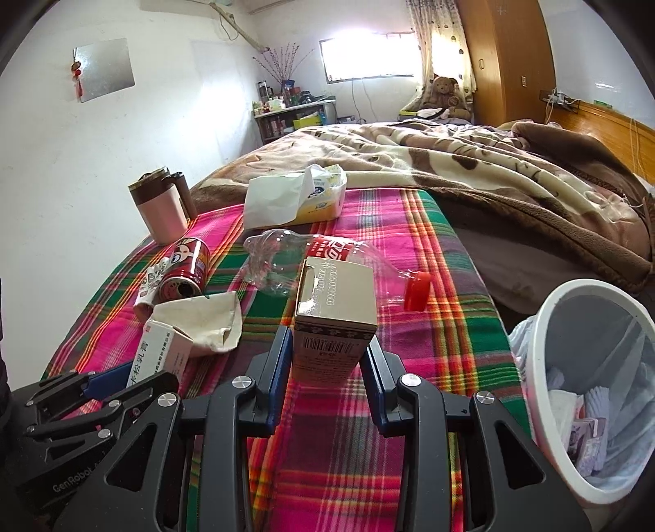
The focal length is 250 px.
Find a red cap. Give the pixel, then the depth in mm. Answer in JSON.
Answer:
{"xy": [418, 291], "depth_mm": 168}

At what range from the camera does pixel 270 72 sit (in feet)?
6.634

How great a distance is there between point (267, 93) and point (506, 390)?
111.46 inches

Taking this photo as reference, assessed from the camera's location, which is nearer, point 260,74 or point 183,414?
point 183,414

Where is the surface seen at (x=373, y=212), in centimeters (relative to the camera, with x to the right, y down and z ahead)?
(7.3, -8.3, 34.2)

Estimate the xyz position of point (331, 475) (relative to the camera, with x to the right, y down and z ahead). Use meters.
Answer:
(0.006, 0.119, 0.112)

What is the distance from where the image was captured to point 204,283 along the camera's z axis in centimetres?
26.6

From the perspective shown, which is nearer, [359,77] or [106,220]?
[106,220]

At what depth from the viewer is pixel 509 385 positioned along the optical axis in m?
0.126

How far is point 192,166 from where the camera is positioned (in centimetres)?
146.2

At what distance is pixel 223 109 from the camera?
5.421ft

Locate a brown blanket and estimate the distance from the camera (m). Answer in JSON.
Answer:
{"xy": [471, 172], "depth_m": 0.531}

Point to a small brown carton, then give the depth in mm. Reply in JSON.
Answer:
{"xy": [336, 311], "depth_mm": 87}

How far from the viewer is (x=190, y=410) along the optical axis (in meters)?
0.065

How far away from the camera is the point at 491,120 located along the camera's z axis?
4.864 ft

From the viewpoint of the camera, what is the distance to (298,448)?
12.9 cm

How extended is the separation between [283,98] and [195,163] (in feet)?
4.194

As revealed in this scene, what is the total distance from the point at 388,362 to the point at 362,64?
2800 millimetres

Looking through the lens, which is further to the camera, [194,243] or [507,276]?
[507,276]

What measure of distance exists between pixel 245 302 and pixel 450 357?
19.3 centimetres

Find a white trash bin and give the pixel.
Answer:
(590, 368)
